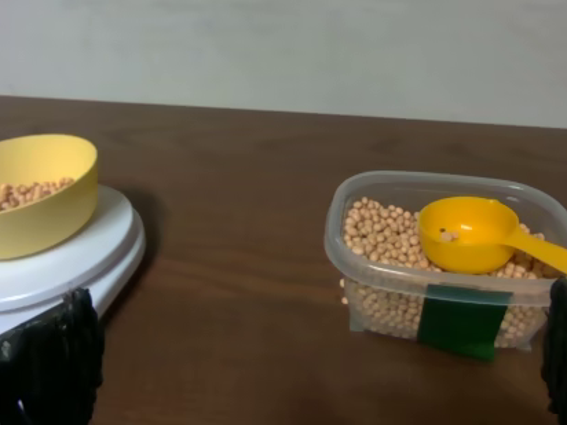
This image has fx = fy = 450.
Question: How far would my fingertips travel in a straight line to get to the bowl @ (13, 233)?
Answer: I estimate 26.4 centimeters.

Question: From the wrist camera, does the yellow handled scoop show up left or right of the gripper?
Answer: For the yellow handled scoop, it's right.

Question: Suppose you drive the end effector forward by 30 centimeters. Would you still come up short of the yellow handled scoop? Reply YES or NO.
Answer: NO

